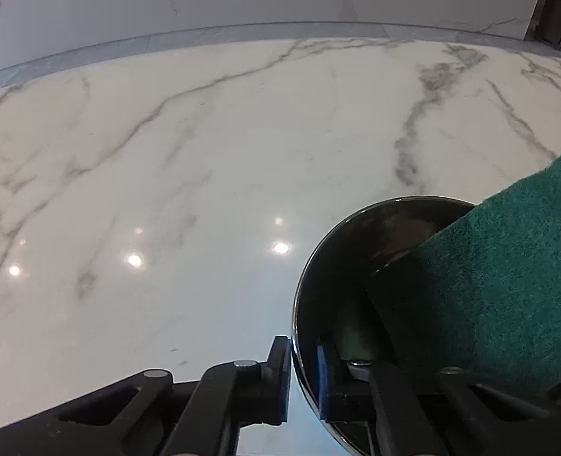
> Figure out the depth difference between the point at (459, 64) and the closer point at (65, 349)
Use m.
The point at (459, 64) sits deeper in the scene than the point at (65, 349), by 0.192 metres.
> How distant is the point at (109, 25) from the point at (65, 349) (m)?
Measured point to point, the point at (65, 349) and the point at (109, 25) are 1.359 metres apart.
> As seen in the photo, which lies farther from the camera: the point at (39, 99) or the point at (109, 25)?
In terms of distance to the camera, between the point at (39, 99) and the point at (109, 25) the larger belongs to the point at (109, 25).
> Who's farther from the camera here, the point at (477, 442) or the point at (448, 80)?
When the point at (477, 442) and the point at (448, 80) are compared by camera distance, the farther is the point at (448, 80).
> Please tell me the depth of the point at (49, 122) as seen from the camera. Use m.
The range from the camera to the point at (49, 122) is 0.354 metres.
